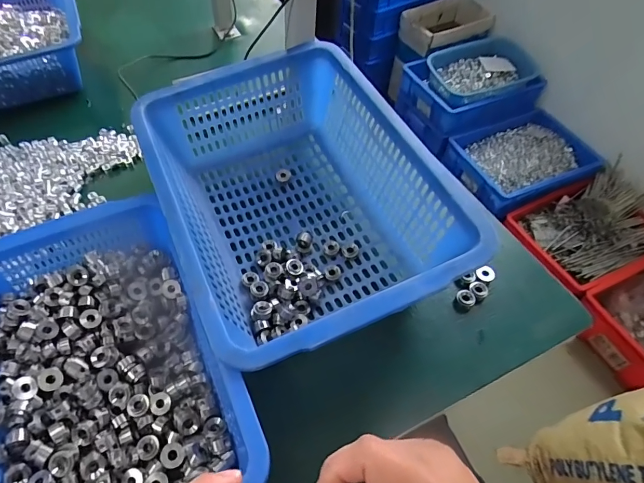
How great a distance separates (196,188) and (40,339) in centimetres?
25.3

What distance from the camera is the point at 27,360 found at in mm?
351

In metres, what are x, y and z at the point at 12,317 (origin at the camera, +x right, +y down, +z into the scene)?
(-0.300, 0.073, 0.368)

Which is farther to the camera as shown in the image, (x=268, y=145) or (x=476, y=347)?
(x=268, y=145)

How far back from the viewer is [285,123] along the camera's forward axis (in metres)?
0.573

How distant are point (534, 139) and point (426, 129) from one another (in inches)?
16.70

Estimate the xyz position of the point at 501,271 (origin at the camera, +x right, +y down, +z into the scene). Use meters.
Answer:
(0.203, 0.034, 0.484)

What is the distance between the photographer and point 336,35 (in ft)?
6.144

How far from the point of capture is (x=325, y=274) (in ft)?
1.549

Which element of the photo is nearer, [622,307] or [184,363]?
[184,363]

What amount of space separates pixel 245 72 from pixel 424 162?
25.3 centimetres

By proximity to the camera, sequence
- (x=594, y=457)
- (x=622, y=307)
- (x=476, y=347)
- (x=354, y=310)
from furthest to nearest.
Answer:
(x=622, y=307)
(x=594, y=457)
(x=476, y=347)
(x=354, y=310)

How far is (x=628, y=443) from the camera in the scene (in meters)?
0.843

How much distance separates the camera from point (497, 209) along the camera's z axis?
4.696 feet

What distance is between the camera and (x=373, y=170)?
0.504 m

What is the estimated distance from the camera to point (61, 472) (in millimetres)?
317

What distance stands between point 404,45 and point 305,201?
4.878 ft

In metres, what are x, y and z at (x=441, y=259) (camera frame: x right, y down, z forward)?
(0.124, 0.019, 0.440)

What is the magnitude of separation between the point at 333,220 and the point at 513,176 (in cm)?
121.0

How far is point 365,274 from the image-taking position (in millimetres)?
481

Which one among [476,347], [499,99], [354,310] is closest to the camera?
[354,310]

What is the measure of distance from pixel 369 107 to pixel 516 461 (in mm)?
977

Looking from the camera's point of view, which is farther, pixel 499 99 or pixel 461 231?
pixel 499 99
